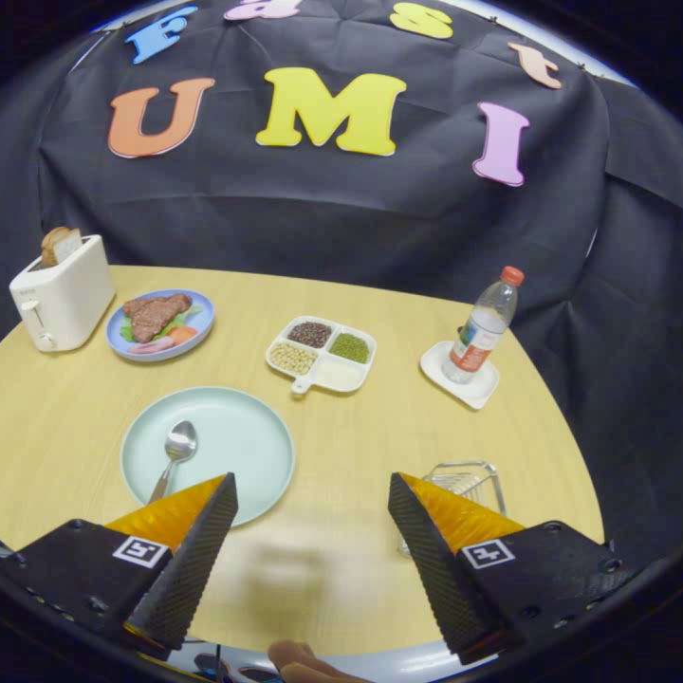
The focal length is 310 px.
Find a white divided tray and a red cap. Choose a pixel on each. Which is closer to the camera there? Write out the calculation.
White divided tray: pixel (332, 375), depth ≈ 46.3 cm
Red cap: pixel (513, 276), depth ≈ 36.6 cm
Depths: 36.6 < 46.3
Closer: red cap
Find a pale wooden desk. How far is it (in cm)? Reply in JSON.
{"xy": [363, 446], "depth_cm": 37.9}
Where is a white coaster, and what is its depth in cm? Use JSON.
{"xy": [459, 380], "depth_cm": 48.2}
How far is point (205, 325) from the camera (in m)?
0.50
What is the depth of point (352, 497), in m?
0.32
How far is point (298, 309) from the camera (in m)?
0.62
